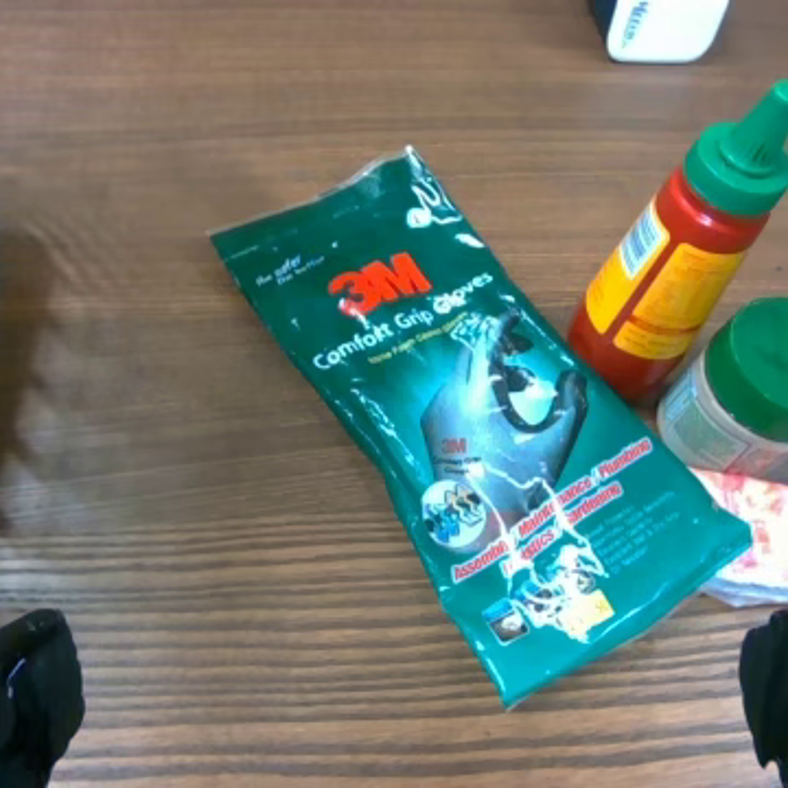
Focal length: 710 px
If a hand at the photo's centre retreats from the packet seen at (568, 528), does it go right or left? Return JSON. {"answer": "left"}
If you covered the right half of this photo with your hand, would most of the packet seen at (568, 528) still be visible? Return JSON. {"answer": "no"}
